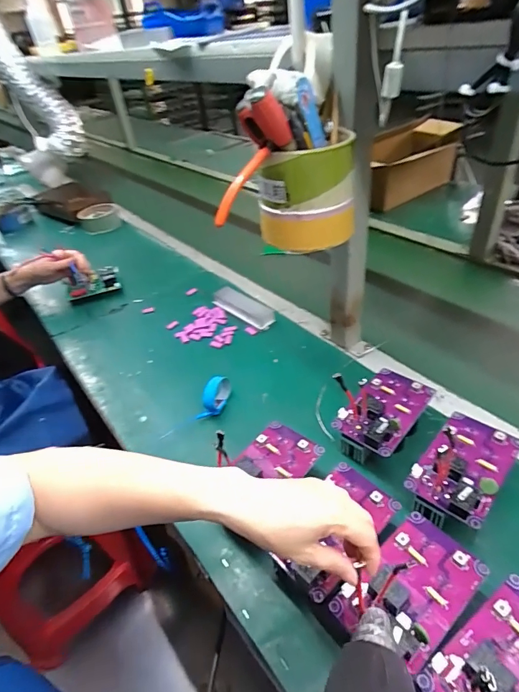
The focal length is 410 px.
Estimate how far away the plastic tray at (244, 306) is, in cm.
86.0
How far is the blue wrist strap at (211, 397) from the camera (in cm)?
65.8
